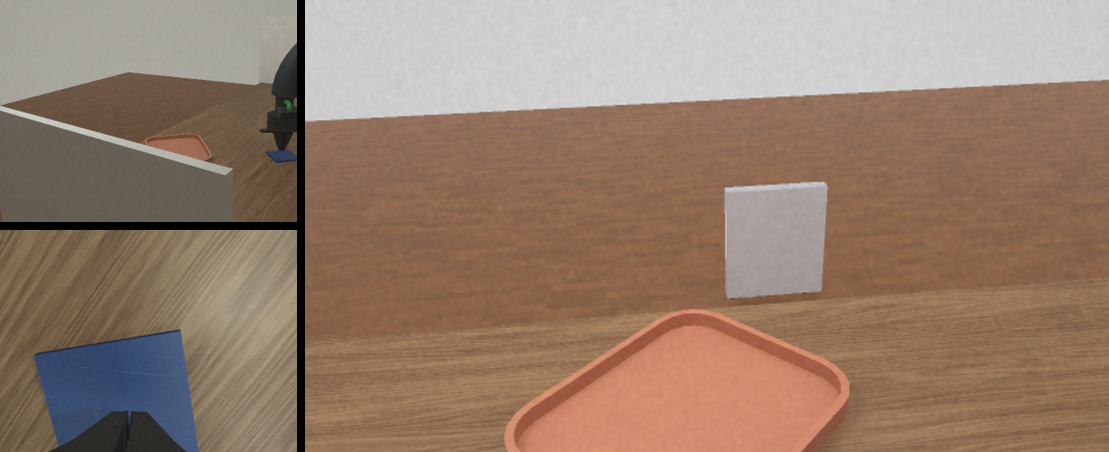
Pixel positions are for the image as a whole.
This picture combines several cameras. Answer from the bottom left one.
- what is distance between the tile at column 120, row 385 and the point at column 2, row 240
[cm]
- 9.0 cm.
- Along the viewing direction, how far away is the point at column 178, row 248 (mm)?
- 148 mm.
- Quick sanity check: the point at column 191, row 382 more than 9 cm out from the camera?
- Yes.
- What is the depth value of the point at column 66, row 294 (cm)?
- 15.4 cm.
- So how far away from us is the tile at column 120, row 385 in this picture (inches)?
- 6.3 in.
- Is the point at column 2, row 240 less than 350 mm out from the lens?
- Yes.
